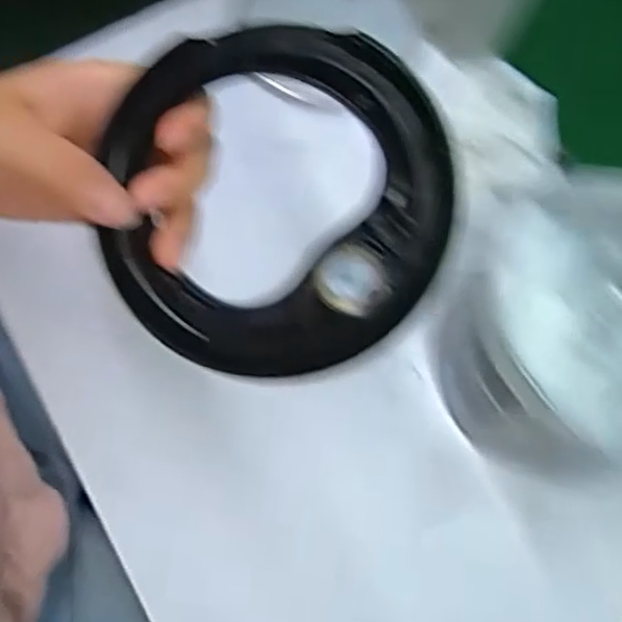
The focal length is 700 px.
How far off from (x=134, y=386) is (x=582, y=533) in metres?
0.242

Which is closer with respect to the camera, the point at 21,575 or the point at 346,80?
the point at 346,80

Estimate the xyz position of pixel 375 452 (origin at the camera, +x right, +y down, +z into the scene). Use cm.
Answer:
(3.3, 7.3, 39.7)

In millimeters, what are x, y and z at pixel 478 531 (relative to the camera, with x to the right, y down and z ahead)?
(85, 109, 392)

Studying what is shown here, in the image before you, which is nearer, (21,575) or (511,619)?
(511,619)

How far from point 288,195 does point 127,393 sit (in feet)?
0.511

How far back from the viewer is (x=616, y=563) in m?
0.375

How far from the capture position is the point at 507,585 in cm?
38.4

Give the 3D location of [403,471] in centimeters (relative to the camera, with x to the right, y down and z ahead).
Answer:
(4.8, 8.2, 39.7)

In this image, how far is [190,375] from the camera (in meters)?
0.396

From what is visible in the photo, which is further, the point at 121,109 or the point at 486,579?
the point at 486,579

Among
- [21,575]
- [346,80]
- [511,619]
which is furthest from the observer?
[21,575]

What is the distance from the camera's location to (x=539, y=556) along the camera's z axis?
385 millimetres

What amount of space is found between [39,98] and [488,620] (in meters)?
0.323

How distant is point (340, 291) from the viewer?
0.859 feet

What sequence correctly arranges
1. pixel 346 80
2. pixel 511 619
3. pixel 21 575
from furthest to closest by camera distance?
pixel 21 575 → pixel 511 619 → pixel 346 80

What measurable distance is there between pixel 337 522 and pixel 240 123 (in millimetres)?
245

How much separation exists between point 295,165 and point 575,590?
0.900 ft

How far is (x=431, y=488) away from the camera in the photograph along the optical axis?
396 mm

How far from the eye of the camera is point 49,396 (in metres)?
0.389

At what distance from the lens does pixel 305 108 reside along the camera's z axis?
44.5 centimetres

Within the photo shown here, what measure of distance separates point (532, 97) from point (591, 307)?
14.1cm

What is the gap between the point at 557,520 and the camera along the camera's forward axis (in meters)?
0.386
